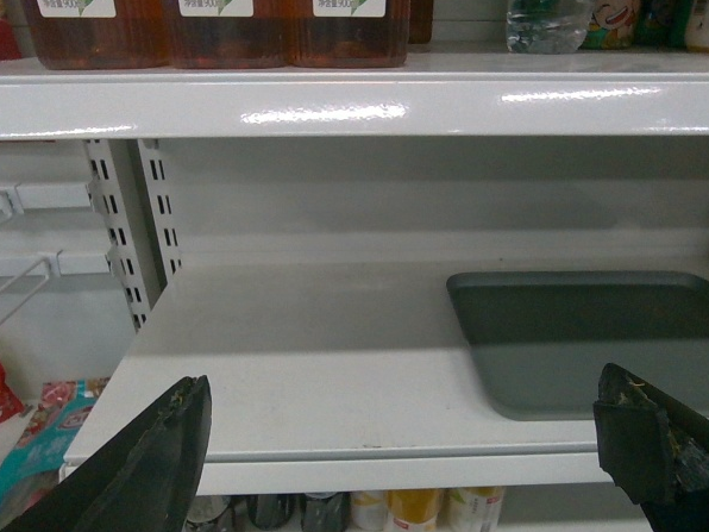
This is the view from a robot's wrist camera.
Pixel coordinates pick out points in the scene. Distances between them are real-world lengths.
What's the straight distance from point (190, 336) over to point (361, 80)?
About 38.6cm.

If you measured straight from point (200, 288) to point (327, 41) with a ruler, what would you get?
About 43.3cm.

Report the depth value at point (200, 288).
About 64.1cm.

Kindly provide the distance between point (49, 61) and point (646, 48).
About 50.0cm.

